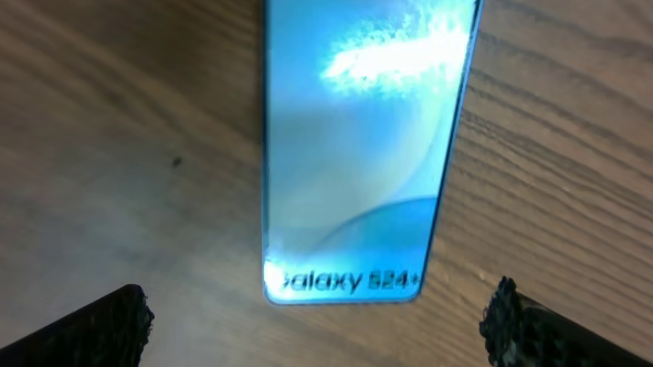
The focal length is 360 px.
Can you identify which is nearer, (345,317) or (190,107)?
(190,107)

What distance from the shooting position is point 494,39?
136mm

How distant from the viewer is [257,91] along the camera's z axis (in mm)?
134

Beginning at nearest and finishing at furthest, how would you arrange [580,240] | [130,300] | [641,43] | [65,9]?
[130,300], [65,9], [641,43], [580,240]

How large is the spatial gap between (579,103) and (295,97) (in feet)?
0.393

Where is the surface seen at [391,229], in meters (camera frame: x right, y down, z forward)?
(0.028, 0.020, 0.156)

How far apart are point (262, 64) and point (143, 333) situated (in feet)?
0.303

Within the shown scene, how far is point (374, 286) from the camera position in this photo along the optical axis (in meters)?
0.168

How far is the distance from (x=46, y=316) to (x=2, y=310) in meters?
0.018

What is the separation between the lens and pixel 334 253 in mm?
158

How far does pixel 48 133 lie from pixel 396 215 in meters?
0.140

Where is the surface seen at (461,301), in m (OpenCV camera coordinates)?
(0.071, 0.062, 0.189)

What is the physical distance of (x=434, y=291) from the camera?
0.606 ft

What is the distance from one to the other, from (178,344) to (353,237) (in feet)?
0.352

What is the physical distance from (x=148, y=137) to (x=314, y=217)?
0.236 feet

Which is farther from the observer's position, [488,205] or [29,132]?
[488,205]

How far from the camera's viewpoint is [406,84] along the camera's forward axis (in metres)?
0.131

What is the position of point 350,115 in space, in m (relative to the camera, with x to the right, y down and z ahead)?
(0.009, -0.025, 0.134)

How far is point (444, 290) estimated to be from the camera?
18.5 centimetres

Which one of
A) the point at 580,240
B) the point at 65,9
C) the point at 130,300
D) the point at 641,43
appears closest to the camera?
the point at 130,300

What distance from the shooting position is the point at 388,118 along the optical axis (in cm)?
13.6

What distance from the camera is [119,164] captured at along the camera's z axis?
14.0cm
